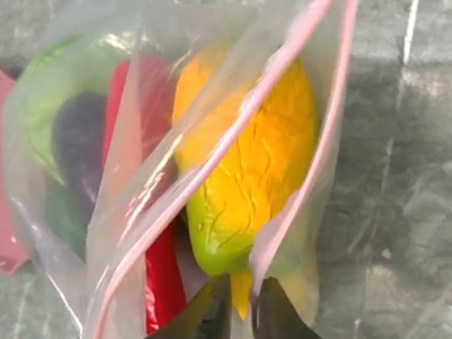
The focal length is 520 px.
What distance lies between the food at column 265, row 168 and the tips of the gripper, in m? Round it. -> 0.06
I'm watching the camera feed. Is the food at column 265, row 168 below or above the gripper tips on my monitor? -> above
